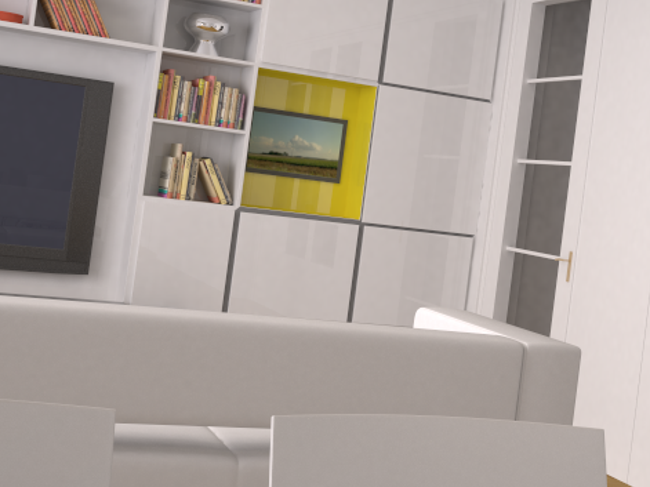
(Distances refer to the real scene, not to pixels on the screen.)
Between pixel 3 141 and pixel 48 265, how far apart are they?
0.71 meters

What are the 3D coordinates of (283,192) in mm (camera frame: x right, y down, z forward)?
(-241, -305, 7342)

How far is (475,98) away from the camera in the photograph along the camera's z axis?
7369 millimetres

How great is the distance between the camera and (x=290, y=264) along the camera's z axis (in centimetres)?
708

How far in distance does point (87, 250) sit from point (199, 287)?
0.64 metres

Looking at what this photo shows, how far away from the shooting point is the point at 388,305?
7.29 m

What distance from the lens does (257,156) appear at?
7.26 m

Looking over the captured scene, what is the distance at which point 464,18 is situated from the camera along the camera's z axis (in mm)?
7281

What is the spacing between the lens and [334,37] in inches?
277

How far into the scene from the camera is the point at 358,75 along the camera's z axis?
7.10m

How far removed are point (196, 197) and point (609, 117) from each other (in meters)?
2.46

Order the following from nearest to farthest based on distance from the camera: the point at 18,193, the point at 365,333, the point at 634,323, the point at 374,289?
the point at 365,333
the point at 634,323
the point at 18,193
the point at 374,289

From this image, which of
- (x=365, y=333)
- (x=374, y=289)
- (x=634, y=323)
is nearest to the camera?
(x=365, y=333)

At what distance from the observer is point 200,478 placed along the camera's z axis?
10.1 feet

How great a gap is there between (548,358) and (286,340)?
0.75 m

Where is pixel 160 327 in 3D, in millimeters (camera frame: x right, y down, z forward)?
(-385, 197, 2996)

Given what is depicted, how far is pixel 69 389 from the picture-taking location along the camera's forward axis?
2.94m

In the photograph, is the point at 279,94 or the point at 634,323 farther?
the point at 279,94

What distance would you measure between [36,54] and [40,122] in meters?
0.38

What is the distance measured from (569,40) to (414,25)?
98cm

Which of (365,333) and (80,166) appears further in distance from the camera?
(80,166)

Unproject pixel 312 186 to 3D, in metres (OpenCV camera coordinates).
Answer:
(-0.07, -0.34, 7.39)

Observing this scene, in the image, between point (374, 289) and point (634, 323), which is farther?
point (374, 289)
